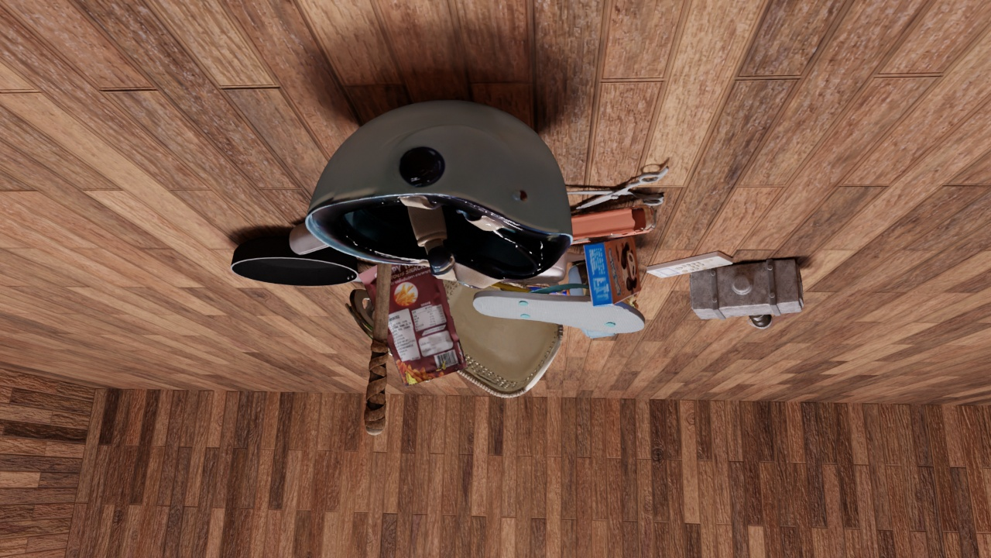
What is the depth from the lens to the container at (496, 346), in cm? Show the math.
Edge pixels: (444, 285), (562, 336)
Physical span parallel to the image plane ≈ 22.3 cm
Apparent span = √((562 − 444)² + (336 − 285)²) = 129 px
Focal length ≈ 710 px
Distance from the camera = focal length × physical span / apparent span = 710 × 22.3 / 129 = 122.7 cm
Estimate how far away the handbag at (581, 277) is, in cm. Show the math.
Edge pixels: (573, 262), (635, 307)
Physical span parallel to the image plane ≈ 13.4 cm
Apparent span = √((635 − 573)² + (307 − 262)²) = 77 px
Distance from the camera = focal length × physical span / apparent span = 710 × 13.4 / 77 = 123.6 cm
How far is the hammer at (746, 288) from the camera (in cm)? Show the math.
Edge pixels: (690, 301), (802, 289)
Physical span parallel to the image plane ≈ 20.8 cm
Apparent span = √((802 − 690)² + (301 − 289)²) = 113 px
Distance from the camera = focal length × physical span / apparent span = 710 × 20.8 / 113 = 130.7 cm
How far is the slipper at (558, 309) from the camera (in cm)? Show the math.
Edge pixels: (473, 299), (644, 321)
Physical span parallel to the image plane ≈ 26.9 cm
Apparent span = √((644 − 473)² + (321 − 299)²) = 172 px
Distance from the camera = focal length × physical span / apparent span = 710 × 26.9 / 172 = 111.0 cm
